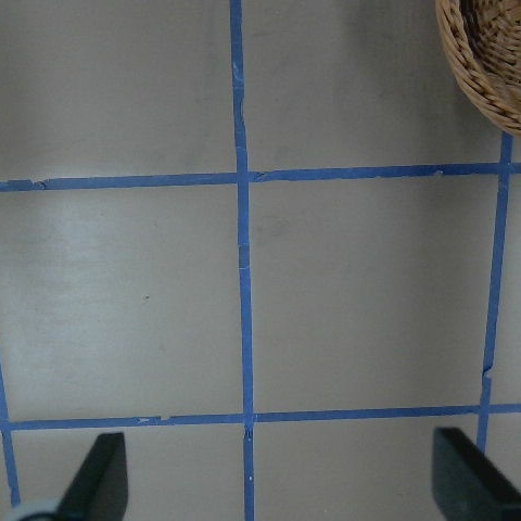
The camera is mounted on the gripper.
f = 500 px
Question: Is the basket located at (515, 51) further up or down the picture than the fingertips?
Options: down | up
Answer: up

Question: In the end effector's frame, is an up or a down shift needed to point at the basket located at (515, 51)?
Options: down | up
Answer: up

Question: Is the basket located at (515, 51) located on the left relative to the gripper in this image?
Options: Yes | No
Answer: No

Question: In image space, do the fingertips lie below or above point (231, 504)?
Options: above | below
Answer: above

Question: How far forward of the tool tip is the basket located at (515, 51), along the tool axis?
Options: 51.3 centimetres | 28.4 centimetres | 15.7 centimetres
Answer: 28.4 centimetres

